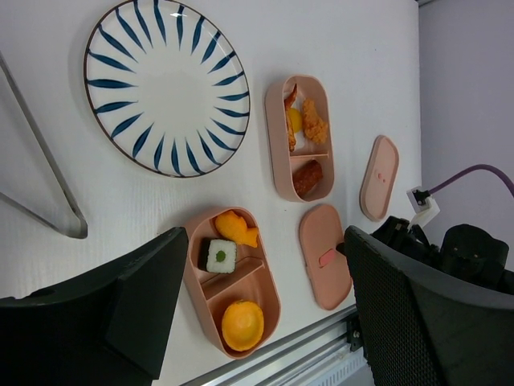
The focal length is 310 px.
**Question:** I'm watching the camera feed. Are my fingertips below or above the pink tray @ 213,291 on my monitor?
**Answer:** above

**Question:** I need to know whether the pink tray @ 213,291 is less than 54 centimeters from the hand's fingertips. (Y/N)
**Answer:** Y

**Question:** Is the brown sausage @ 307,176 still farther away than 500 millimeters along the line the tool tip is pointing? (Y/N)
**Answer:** N

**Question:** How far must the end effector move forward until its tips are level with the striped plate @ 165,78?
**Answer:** 9.9 inches

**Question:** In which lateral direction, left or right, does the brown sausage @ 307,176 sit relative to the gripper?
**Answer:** right

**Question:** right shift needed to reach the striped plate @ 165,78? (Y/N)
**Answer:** N

